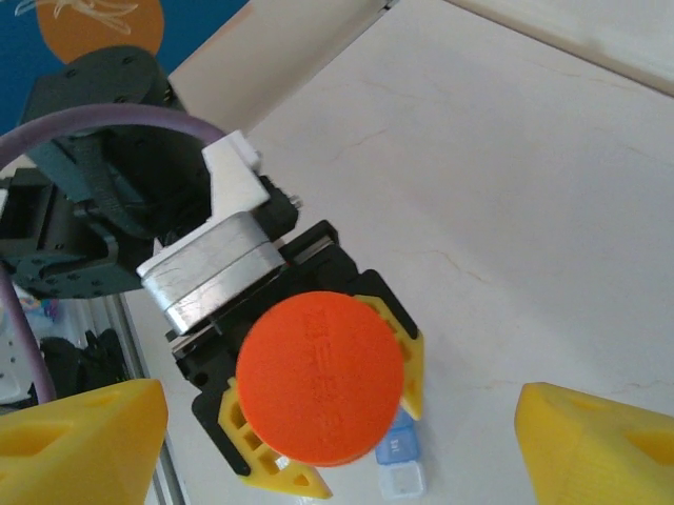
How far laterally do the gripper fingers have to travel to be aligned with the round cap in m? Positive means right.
-0.006
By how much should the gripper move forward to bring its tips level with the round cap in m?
0.024
